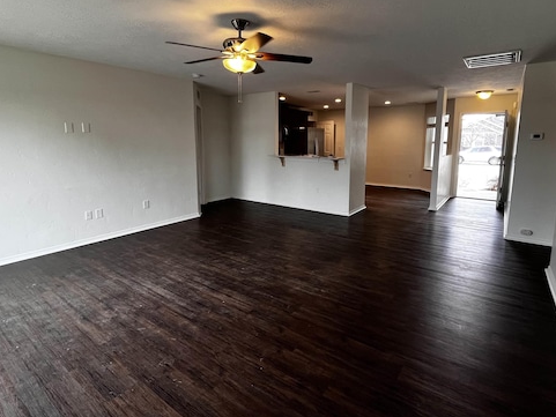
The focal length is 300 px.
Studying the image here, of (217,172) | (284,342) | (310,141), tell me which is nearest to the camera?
(284,342)

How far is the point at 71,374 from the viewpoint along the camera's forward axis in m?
2.02

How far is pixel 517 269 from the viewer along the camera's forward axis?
327cm

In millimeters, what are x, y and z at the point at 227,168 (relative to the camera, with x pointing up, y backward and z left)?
(1021, -7257, 1216)

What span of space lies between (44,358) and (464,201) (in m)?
7.64

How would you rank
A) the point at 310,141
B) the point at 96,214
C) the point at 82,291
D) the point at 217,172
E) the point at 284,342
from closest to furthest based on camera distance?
the point at 284,342
the point at 82,291
the point at 96,214
the point at 217,172
the point at 310,141

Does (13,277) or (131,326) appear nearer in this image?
(131,326)

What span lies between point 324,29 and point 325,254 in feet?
8.44

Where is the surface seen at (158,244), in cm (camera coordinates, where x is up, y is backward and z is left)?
(-48, -434, 166)

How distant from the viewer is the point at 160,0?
219 cm

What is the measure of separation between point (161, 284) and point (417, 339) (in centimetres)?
241

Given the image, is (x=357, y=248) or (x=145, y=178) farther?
(x=145, y=178)

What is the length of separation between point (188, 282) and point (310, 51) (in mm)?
2908

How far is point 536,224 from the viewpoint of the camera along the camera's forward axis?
398cm

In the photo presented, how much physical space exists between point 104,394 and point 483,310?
284 centimetres

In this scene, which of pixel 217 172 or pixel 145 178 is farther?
pixel 217 172

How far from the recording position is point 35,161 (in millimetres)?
3775

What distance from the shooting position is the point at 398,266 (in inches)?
136

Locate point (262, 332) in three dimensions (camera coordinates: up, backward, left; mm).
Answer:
(-926, -2365, 105)

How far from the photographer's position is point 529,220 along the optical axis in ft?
13.2

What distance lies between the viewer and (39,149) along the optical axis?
3.79 m

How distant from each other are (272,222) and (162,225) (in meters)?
1.87

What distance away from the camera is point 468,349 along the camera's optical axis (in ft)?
6.90
